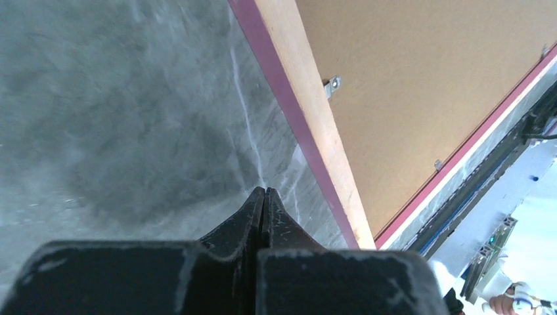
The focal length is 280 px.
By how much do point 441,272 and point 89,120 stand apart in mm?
683

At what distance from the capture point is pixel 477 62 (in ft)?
0.81

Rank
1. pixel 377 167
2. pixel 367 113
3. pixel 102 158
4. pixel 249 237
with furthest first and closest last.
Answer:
pixel 377 167, pixel 367 113, pixel 102 158, pixel 249 237

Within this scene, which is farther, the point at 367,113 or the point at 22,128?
the point at 367,113

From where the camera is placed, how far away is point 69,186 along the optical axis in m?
0.10

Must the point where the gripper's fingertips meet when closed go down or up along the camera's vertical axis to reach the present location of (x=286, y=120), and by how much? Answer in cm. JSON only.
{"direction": "up", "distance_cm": 3.8}

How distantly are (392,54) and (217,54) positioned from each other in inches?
4.49

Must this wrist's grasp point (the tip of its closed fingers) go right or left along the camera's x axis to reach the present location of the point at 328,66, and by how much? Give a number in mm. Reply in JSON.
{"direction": "right", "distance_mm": 32}

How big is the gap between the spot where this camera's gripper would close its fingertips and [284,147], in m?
0.03

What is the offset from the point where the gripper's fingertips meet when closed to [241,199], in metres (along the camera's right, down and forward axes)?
(-0.014, 0.005, 0.007)

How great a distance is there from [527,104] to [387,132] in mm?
353

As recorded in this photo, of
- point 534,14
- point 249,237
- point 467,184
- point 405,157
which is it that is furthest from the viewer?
point 467,184

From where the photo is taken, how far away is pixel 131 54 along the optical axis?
0.10m

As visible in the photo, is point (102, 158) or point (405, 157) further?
point (405, 157)

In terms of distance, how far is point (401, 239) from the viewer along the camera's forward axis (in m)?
0.35

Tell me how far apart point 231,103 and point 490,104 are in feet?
1.04

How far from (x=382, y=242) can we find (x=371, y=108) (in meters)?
0.15

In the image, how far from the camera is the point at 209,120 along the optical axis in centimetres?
12.4

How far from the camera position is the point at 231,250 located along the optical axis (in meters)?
0.07

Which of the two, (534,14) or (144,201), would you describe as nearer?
(144,201)

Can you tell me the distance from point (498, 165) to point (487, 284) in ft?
2.38

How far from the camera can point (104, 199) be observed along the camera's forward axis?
11.2 centimetres

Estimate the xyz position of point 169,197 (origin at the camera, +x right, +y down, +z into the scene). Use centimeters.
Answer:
(-5.0, 1.7, 12.9)

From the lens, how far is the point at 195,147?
126mm

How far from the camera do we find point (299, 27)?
0.349 ft

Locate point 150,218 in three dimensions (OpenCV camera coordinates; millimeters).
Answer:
(-58, 27, 129)

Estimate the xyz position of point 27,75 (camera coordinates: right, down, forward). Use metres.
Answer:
(-0.074, -0.025, 0.083)
